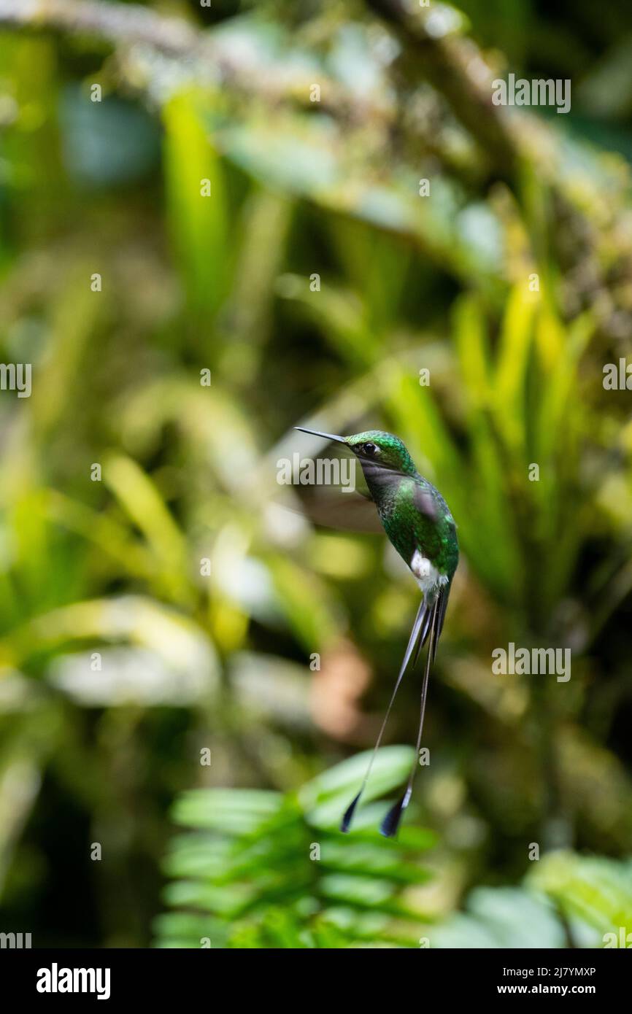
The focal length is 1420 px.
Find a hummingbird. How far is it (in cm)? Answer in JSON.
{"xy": [422, 556], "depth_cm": 35.6}
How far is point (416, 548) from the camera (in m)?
0.357
